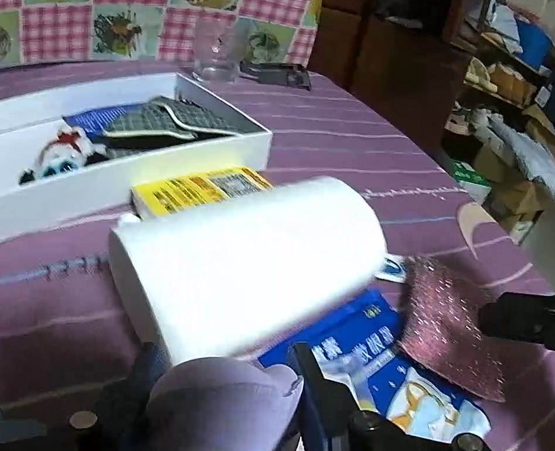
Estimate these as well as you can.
Operator: The white roll near column 245, row 270 or the blue packet near column 368, row 364, which one's closer? Tell me briefly.
Robot: the white roll
Operator: Point column 511, row 103 or point column 370, row 189, which one's closer? Tell me briefly.
Robot: point column 370, row 189
Operator: Point column 360, row 388 or point column 194, row 287, which one's closer? Tell me briefly.
Robot: point column 194, row 287
Operator: Point column 467, row 120 or point column 391, row 140, which one's closer? Tell me briefly.
Robot: point column 391, row 140
Operator: Checking: how far is the blue packet near column 368, row 364 from the white roll near column 245, row 270? Tell me briefly.
Robot: Somewhere around 9.5 cm.
Operator: From this vantage point, how far off is point column 422, row 395? Tell me briefly.
Robot: 18.0 cm or so.
Operator: Estimate the real-world distance between point column 194, row 287 and point column 422, row 395. Answer in a sentence.
Robot: They're about 14.5 cm apart.
